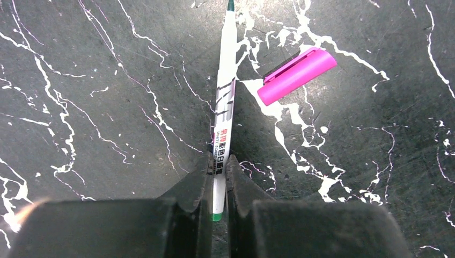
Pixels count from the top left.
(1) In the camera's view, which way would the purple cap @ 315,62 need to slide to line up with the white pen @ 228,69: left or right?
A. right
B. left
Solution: B
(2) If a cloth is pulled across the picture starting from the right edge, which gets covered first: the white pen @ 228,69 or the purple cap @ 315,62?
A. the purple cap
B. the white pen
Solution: A
